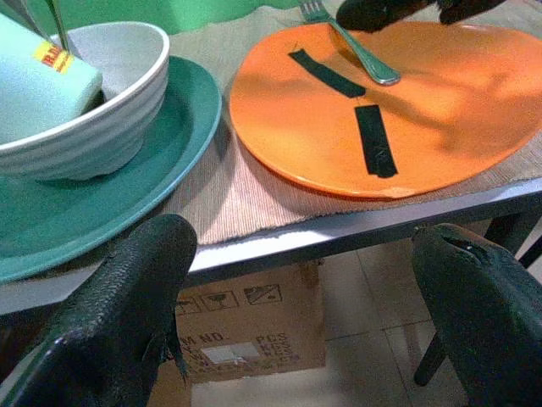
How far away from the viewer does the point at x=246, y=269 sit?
8.1 in
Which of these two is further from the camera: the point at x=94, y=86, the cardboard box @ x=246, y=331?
the cardboard box @ x=246, y=331
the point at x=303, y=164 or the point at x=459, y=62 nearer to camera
the point at x=303, y=164
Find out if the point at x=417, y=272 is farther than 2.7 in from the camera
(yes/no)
yes
